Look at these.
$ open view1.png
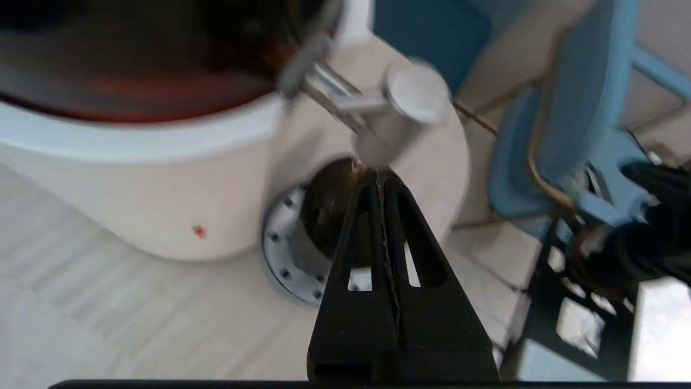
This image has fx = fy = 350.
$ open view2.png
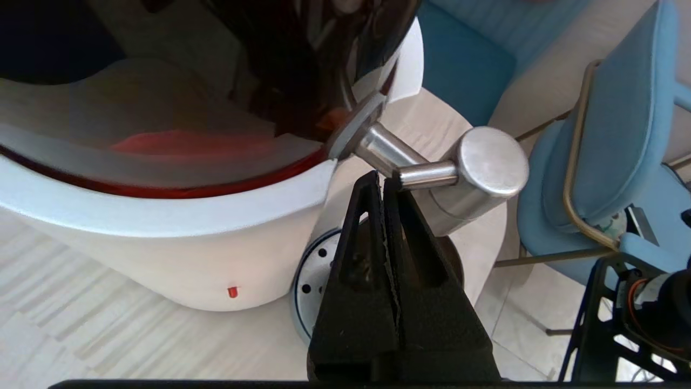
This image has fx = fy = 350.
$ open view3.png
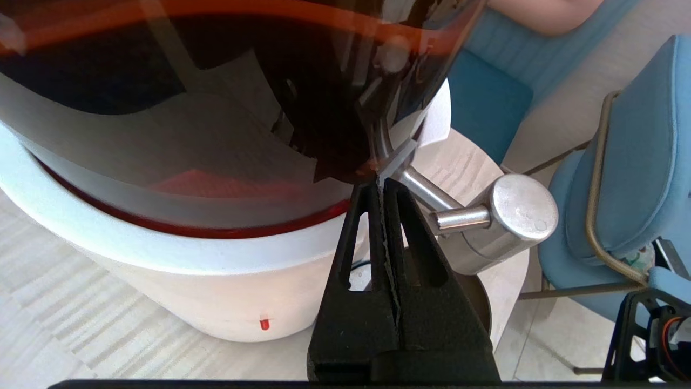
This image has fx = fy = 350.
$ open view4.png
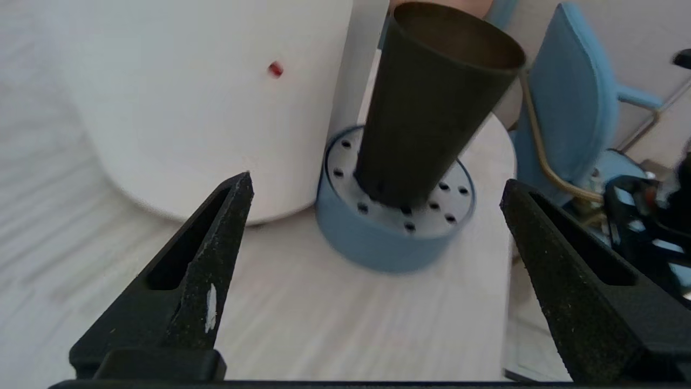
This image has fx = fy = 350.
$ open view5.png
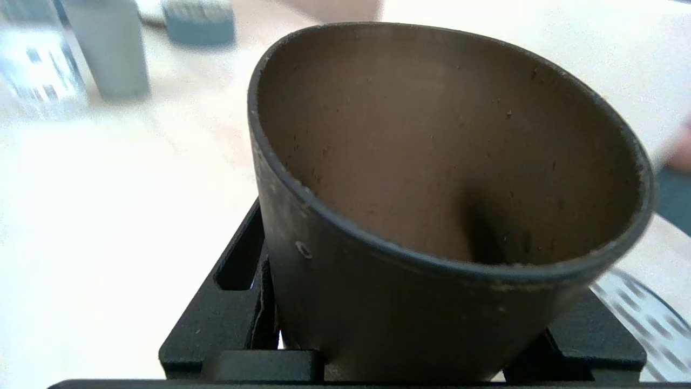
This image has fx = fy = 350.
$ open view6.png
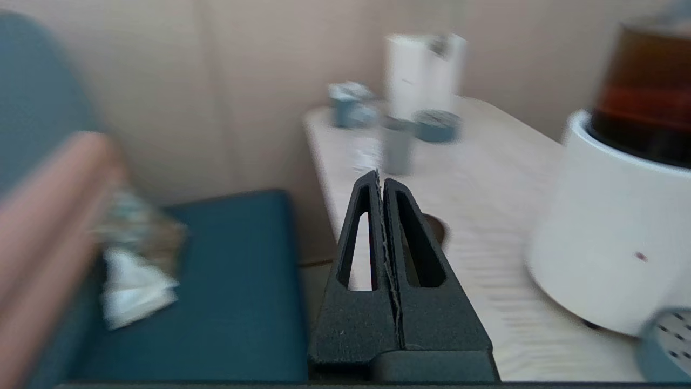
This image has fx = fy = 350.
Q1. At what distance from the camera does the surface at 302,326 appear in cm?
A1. 82.4 cm.

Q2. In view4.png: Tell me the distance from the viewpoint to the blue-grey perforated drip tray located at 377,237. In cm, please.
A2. 24.8 cm.

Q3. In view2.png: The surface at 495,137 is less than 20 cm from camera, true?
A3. Yes.

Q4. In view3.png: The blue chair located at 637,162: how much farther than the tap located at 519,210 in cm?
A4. 52.0 cm.

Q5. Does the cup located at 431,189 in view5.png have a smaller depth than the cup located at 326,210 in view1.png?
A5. Yes.

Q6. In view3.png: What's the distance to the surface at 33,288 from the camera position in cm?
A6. 32.2 cm.

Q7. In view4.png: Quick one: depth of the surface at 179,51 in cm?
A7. 16.5 cm.

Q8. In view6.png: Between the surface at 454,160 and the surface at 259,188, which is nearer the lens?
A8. The surface at 454,160.

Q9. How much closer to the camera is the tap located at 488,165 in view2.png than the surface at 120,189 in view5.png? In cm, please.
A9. 24.7 cm.

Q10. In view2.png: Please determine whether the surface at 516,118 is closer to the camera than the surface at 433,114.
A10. No.

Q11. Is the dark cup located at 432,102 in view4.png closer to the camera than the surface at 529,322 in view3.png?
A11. Yes.

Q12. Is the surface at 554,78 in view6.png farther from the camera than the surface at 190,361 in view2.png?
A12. Yes.

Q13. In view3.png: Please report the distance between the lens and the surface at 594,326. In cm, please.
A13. 122.8 cm.

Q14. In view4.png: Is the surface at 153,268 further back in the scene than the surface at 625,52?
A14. No.

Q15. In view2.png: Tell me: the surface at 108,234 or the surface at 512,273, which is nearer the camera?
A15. The surface at 108,234.

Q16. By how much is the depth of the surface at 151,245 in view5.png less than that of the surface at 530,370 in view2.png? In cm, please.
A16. 83.4 cm.

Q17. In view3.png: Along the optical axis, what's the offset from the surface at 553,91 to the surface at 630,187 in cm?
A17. -40.6 cm.

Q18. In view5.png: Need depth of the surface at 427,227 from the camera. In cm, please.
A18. 12.9 cm.

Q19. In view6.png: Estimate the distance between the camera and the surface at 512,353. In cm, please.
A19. 44.1 cm.

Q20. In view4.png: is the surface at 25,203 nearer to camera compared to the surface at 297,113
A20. No.

